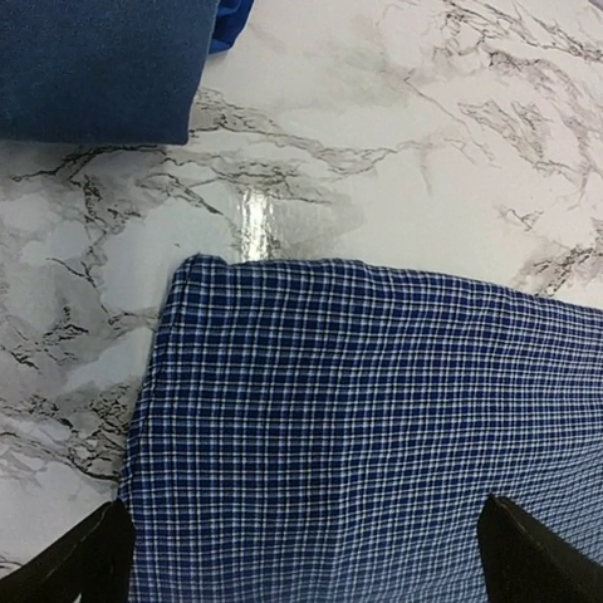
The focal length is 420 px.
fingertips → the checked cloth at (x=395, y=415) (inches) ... 4
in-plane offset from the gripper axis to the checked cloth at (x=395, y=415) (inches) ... 2 right, 1 down
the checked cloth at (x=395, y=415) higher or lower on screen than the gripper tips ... higher
